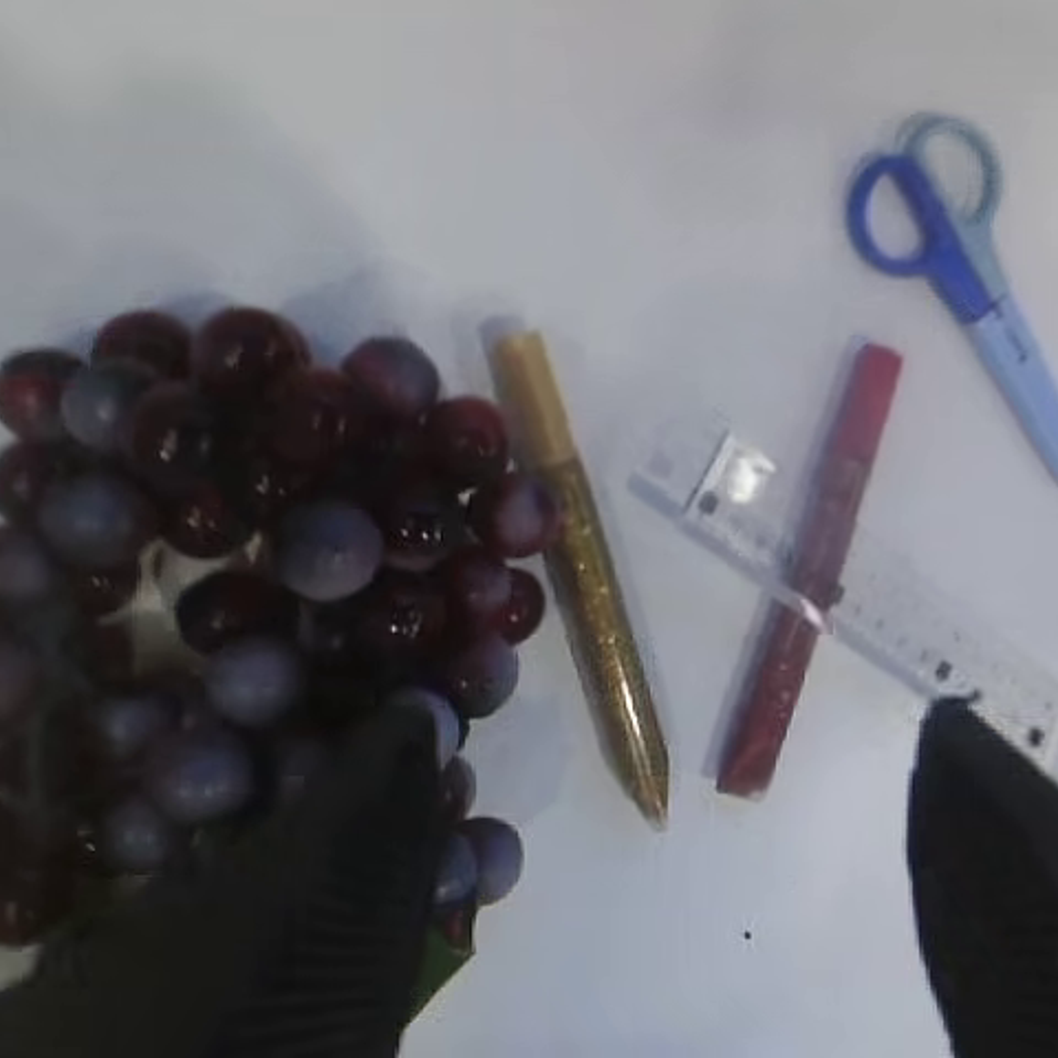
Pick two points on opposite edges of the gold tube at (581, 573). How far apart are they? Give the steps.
True size ≈ 12.8 cm
Edges: (512, 333), (655, 826)
Apparent size = √((655 - 512)² + (826 - 333)²) = 513 px
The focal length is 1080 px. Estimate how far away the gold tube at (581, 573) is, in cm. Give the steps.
Distance from the camera = focal length × true size / apparent size = 1080 × 12.8 / 513 = 26.9 cm
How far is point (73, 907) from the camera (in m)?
0.208
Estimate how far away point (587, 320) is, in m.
0.272
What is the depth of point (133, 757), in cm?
20.5
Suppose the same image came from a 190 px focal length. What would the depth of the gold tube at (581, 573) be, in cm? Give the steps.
Distance from the camera = focal length × true size / apparent size = 190 × 12.8 / 513 = 4.7 cm
